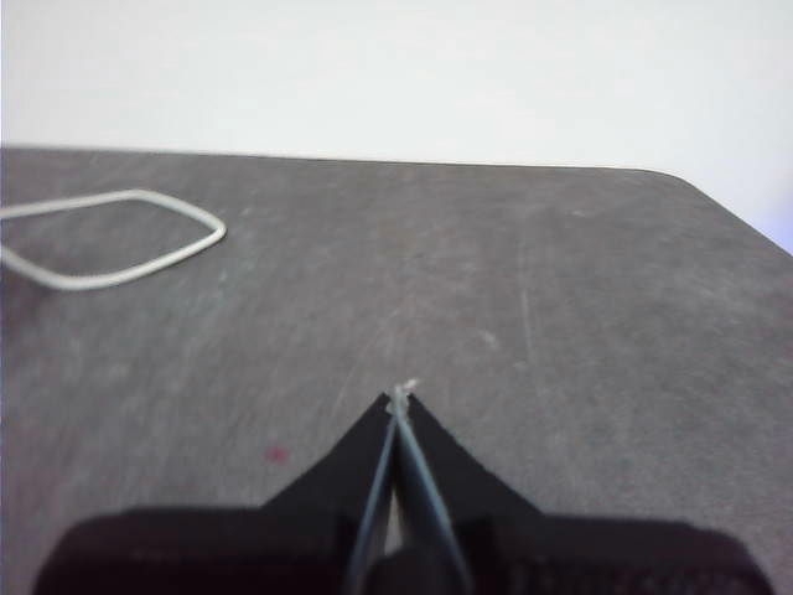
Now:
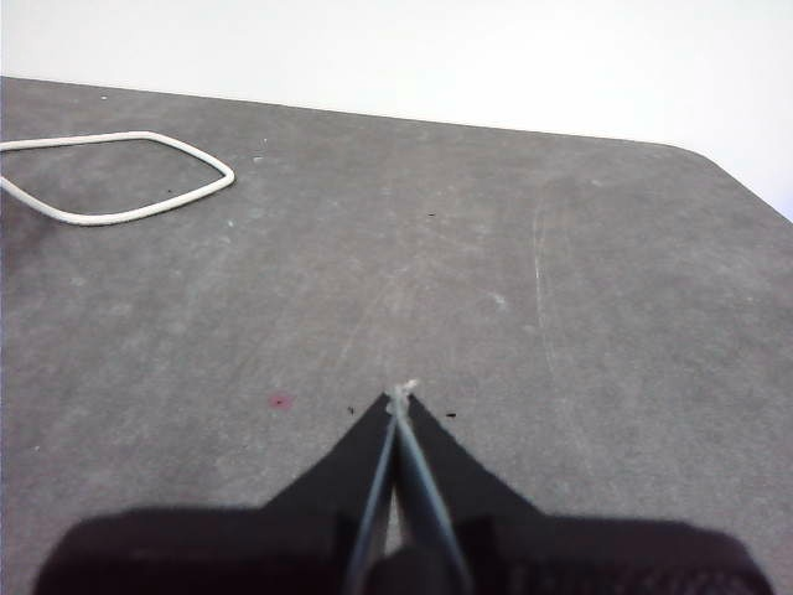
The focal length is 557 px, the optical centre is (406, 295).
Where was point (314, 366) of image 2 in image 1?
[309, 417]
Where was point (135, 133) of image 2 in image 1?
[126, 194]
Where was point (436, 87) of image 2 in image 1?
[418, 130]
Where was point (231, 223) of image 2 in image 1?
[223, 278]
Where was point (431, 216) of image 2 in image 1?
[419, 257]
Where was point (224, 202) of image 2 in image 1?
[216, 257]
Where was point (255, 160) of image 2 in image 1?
[245, 213]
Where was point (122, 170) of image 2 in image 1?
[115, 231]
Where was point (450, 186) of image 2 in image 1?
[436, 226]
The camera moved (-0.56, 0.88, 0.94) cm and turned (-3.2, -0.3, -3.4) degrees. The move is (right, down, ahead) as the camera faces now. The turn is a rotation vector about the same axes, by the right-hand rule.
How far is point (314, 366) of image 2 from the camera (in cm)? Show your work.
In image 1: (309, 417)
Lens distortion: small
Corrected for the turn = (309, 417) rotated by (3.2, 0.3, 3.4) degrees = (307, 379)
Parallax in y = 379 - 366 = 13 px
Pixels from centre = 379 - 295 = 84 px
Depth = (focal length * move down - pixels from centre * move ahead) / parallax = (557 * 0.88 - 84 * 0.94) / 13 = (490.16 - 78.96) / 13 = 411.2 / 13 = 31.6 cm
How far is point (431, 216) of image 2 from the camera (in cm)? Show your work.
In image 1: (419, 257)
Lens distortion: small
Corrected for the turn = (419, 257) rotated by (3.2, 0.3, 3.4) degrees = (425, 227)
Parallax in y = 227 - 216 = 11 px
Pixels from centre = 227 - 295 = -68 px
Depth = (focal length * move down - pixels from centre * move ahead) / parallax = (557 * 0.88 - (-68) * 0.94) / 11 = (490.16 - (-63.92)) / 11 = 554.08 / 11 = 50.4 cm
